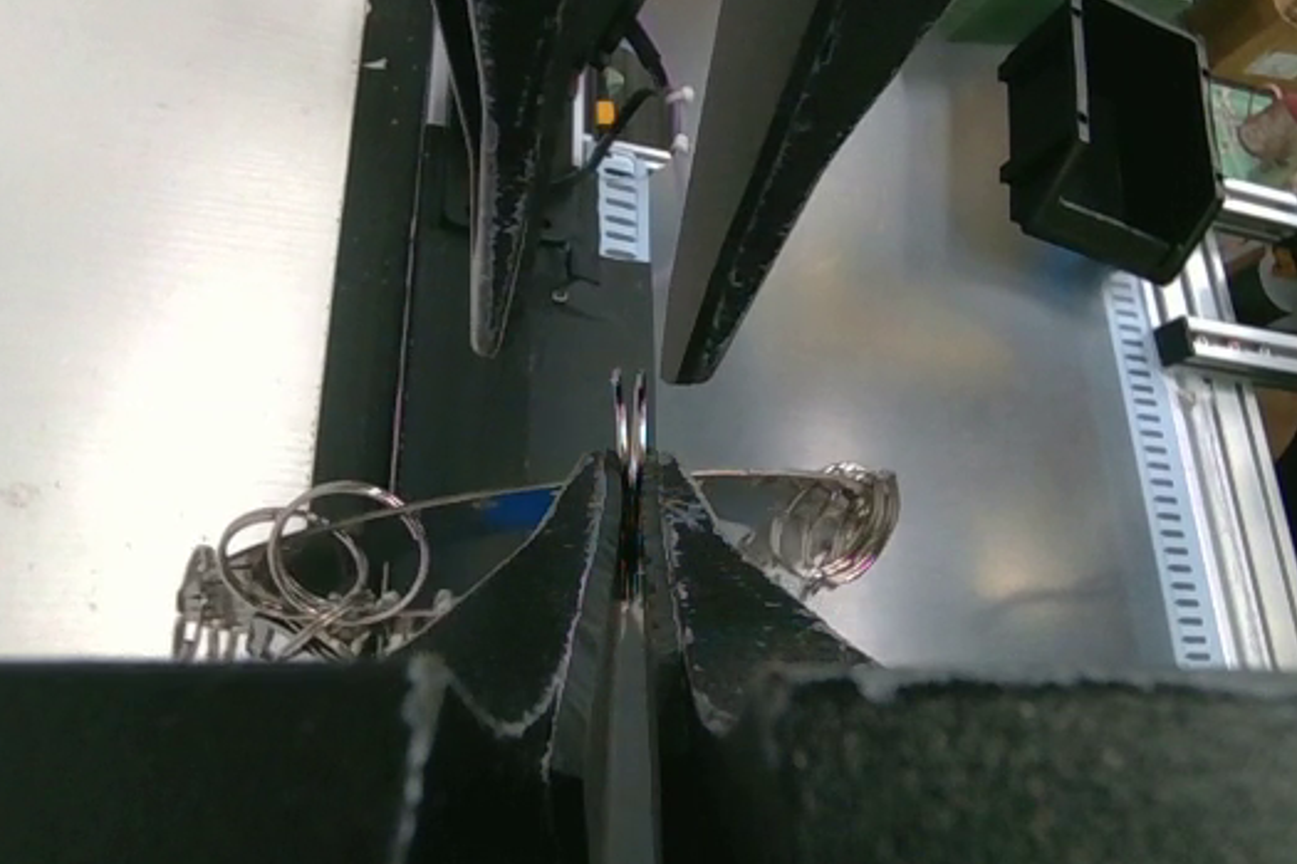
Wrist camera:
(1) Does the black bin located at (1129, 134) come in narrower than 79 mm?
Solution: no
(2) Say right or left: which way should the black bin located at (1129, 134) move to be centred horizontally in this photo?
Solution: left
